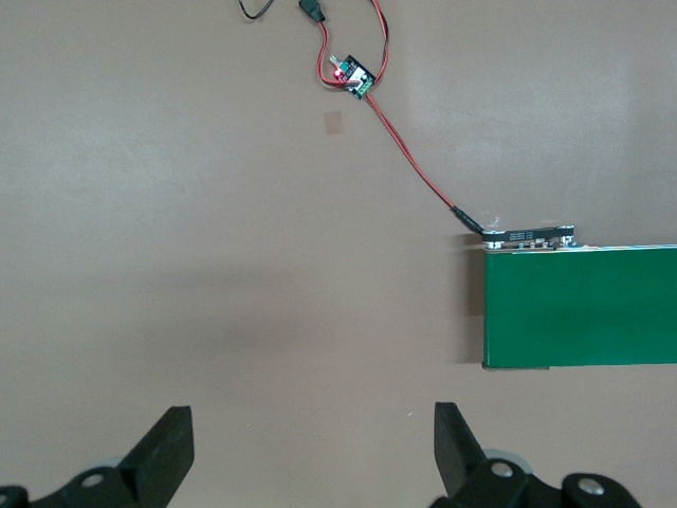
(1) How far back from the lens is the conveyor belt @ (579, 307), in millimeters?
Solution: 504 millimeters
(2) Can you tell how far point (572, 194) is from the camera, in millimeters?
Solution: 550 millimeters
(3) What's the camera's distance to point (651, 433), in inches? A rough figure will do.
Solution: 23 inches
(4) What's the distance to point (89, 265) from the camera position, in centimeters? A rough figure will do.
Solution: 61 centimeters
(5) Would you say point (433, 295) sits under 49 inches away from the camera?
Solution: yep
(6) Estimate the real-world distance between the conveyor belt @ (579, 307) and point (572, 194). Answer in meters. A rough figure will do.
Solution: 0.16 meters
